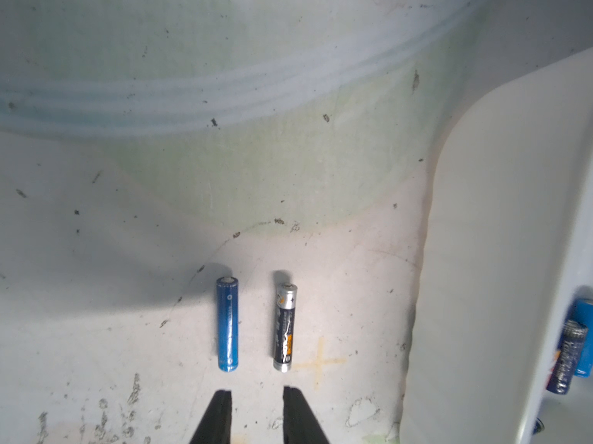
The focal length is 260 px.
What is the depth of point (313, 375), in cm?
14.8
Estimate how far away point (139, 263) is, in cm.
11.6
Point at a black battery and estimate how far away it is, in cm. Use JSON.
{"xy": [285, 326], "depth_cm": 12.7}
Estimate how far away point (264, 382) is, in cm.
14.3
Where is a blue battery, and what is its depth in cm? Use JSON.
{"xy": [227, 324], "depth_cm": 12.2}
